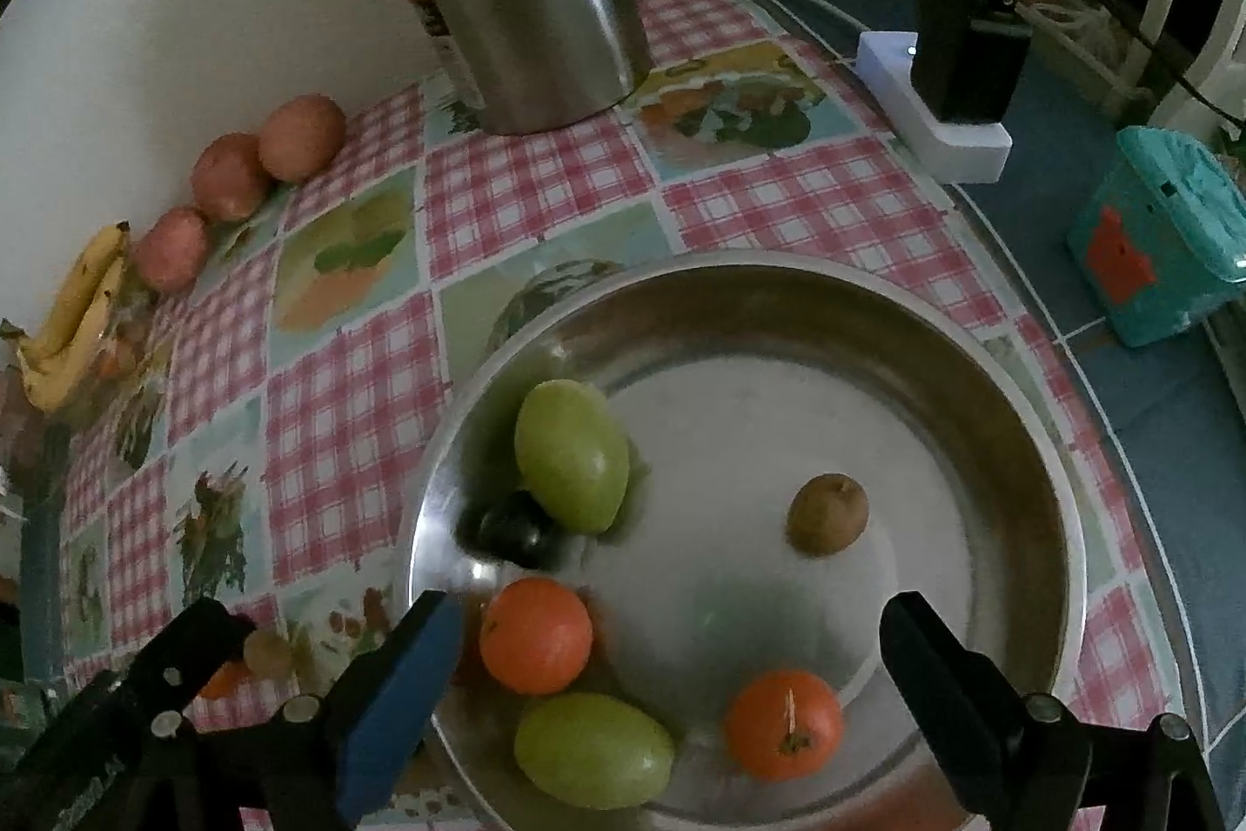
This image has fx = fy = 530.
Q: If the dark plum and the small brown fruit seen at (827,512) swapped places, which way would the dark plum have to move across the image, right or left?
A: right
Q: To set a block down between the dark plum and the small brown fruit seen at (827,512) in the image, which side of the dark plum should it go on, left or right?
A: right
